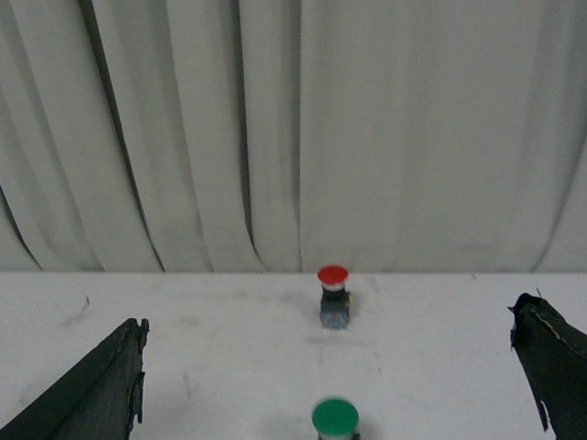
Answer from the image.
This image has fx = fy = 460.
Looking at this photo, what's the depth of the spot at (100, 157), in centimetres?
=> 62.7
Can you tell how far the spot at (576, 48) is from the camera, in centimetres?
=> 51.1
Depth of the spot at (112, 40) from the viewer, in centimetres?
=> 53.5
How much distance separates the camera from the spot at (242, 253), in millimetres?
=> 696
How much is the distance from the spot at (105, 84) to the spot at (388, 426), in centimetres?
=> 53.6
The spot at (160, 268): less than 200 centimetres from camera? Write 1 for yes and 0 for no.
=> 1
